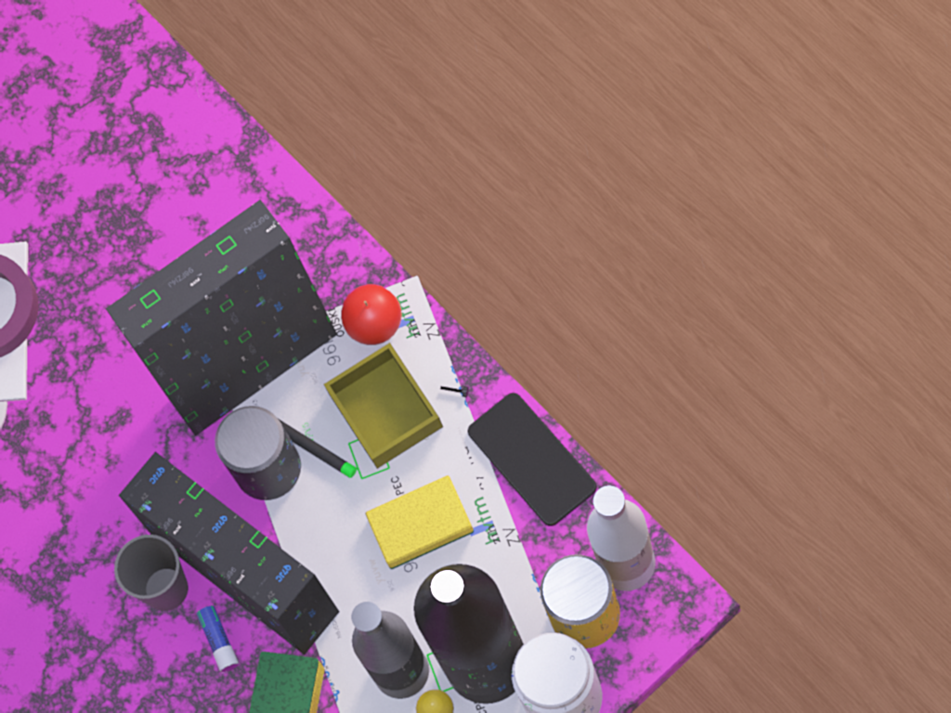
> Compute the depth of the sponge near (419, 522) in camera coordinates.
3.08 m.
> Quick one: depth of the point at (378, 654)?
2.90 m.
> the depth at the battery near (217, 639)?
3.07 m.
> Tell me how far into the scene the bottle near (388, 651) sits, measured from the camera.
2.90 m.
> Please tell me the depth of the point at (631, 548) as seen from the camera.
2.92 m.
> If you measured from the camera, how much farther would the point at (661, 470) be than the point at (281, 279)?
1.03 m.
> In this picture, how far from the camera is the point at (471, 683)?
2.94 m.
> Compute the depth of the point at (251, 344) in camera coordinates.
3.07 m.
